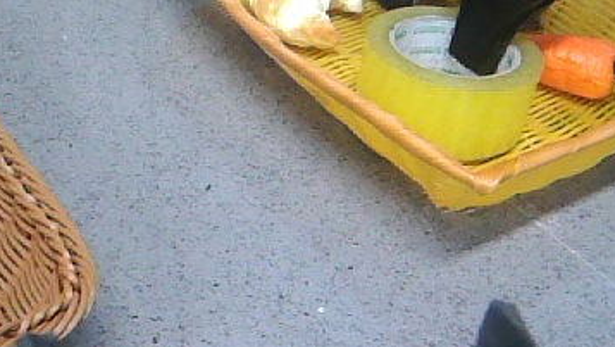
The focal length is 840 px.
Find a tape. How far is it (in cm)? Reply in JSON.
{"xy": [471, 114], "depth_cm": 48.6}
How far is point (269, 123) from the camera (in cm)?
54.3
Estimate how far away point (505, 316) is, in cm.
11.0
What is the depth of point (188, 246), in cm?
45.2
